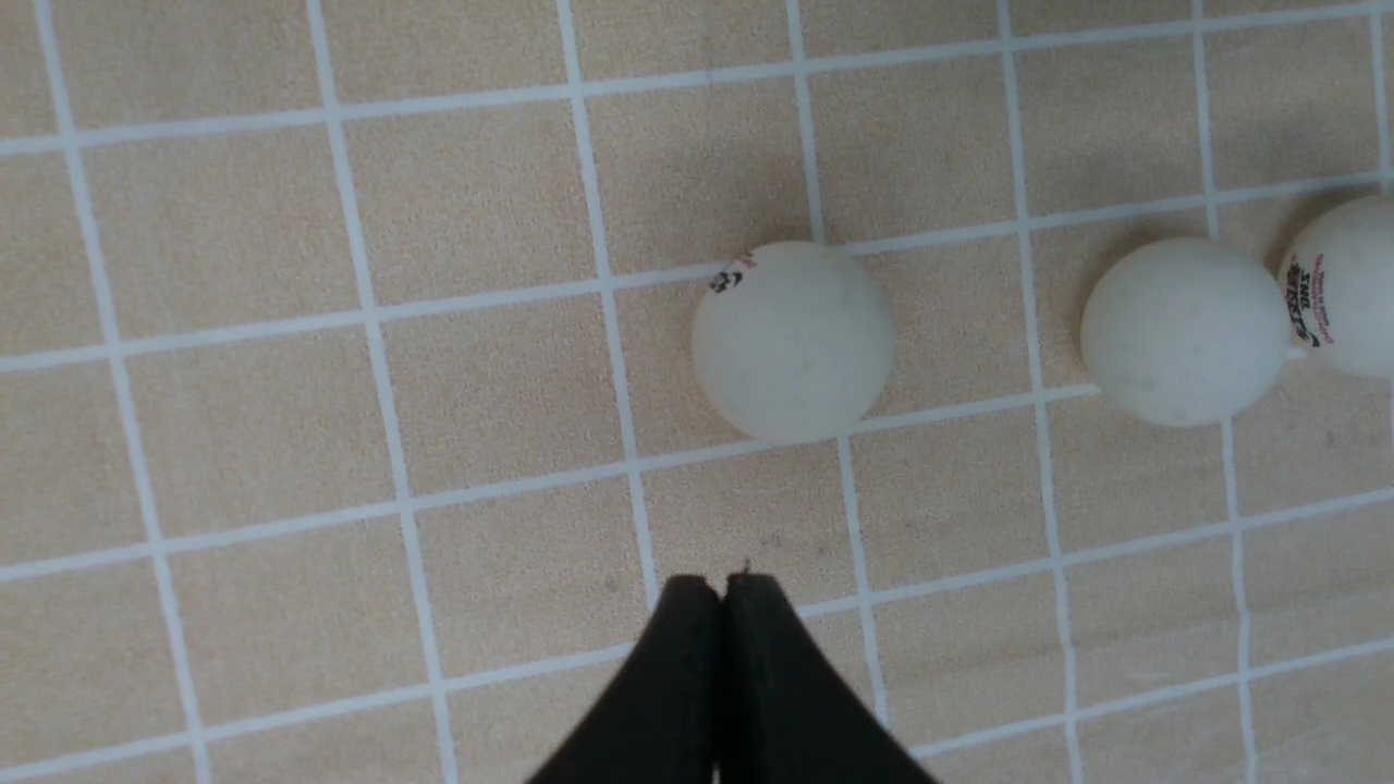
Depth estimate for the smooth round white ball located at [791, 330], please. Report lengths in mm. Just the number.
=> 176
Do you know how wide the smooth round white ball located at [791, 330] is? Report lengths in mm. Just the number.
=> 38
